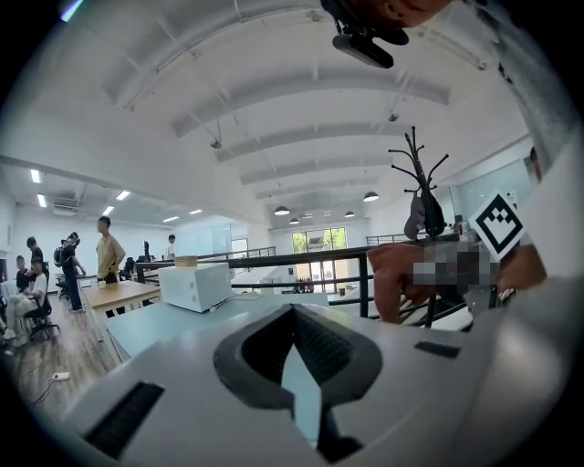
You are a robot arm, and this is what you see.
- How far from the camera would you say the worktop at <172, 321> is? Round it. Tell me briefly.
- Approximately 51 cm.
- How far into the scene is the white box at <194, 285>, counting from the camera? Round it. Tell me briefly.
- Depth: 63 cm.
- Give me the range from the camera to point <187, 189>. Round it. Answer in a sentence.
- Its depth is about 257 cm.
